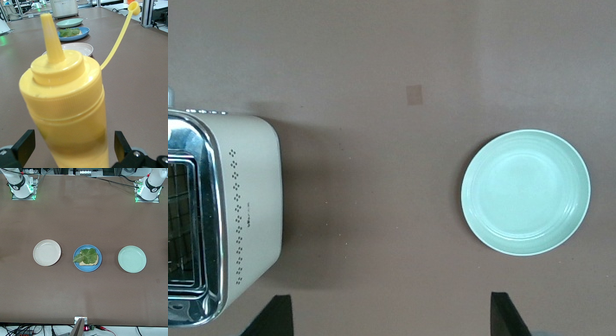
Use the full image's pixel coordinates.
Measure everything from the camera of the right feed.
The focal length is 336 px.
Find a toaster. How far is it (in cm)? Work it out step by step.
Position in the image: (207, 214)
Edges: (208, 114), (208, 321)
Apparent size = 321 - 114 = 207 px
True size ≈ 24.3 cm
Depth = focal length * true size / apparent size = 336 * 24.3 / 207 = 39.4 cm
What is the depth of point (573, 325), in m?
0.57
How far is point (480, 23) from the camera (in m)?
0.50
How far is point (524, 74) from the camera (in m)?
0.51
